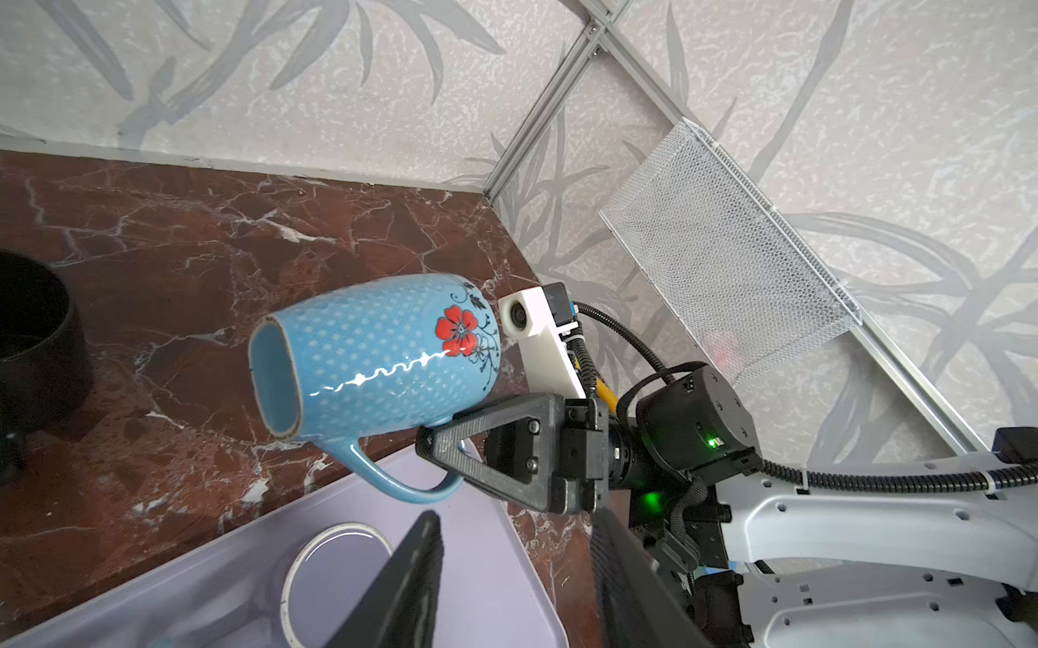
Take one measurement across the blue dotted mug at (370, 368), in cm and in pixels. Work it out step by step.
Real size ~ 10.7 cm
Edge pixels: (255, 330), (475, 403)
Size in the image = sqrt((475 - 255)**2 + (403 - 330)**2) = 232 px
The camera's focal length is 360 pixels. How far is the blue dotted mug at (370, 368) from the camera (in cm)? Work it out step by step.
Distance = focal length * real size / size in the image = 360 * 10.7 / 232 = 16.6 cm
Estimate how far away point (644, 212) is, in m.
0.636
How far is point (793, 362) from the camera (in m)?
0.590
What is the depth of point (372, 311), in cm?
16.5
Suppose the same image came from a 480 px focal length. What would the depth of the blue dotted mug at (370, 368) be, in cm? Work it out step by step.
Distance = focal length * real size / size in the image = 480 * 10.7 / 232 = 22.1 cm
